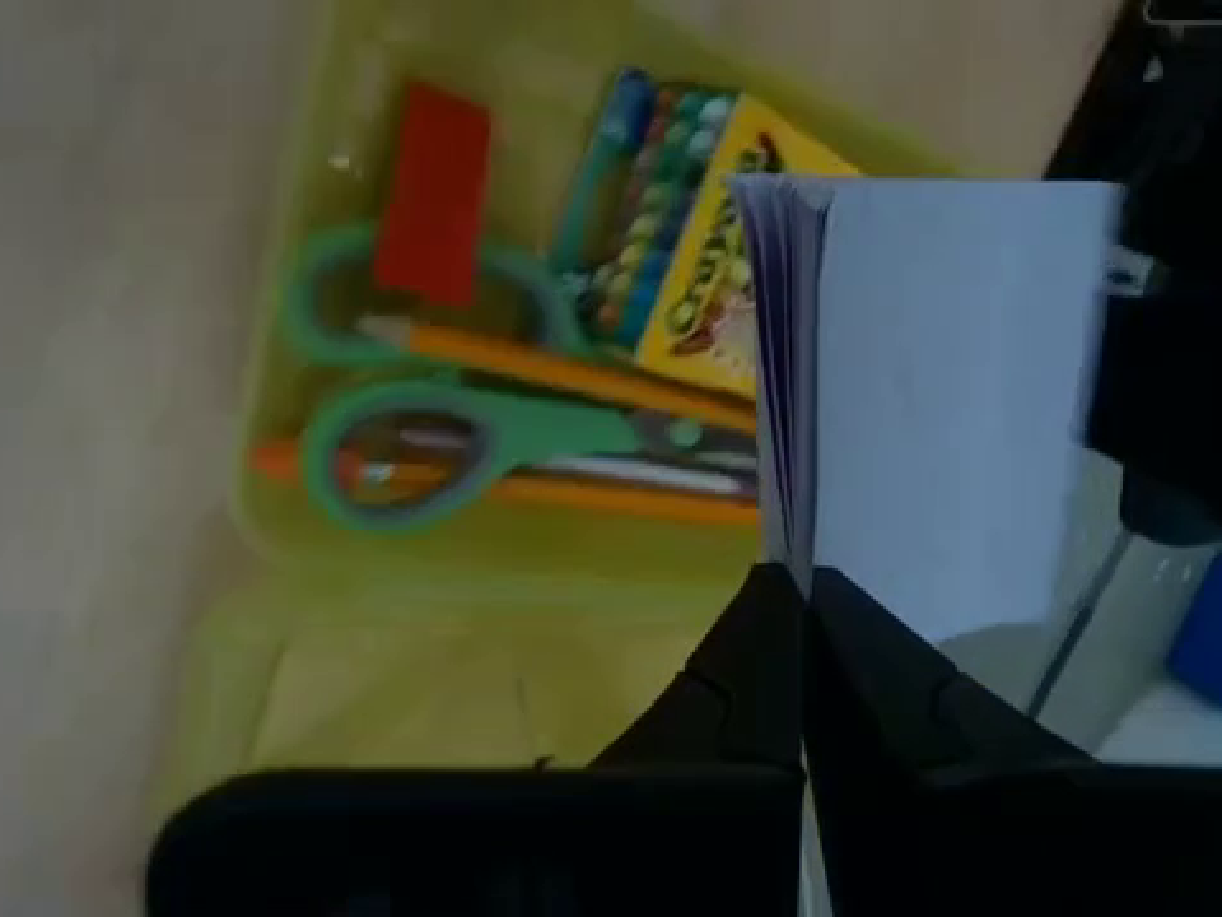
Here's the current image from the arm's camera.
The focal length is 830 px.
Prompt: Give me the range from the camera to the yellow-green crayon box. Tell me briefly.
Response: 9.1 in or so.

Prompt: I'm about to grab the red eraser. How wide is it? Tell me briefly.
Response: Somewhere near 0.8 in.

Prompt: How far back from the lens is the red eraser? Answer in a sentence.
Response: It's roughly 7.7 in from the lens.

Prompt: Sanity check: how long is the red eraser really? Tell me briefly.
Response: About 1.9 in.

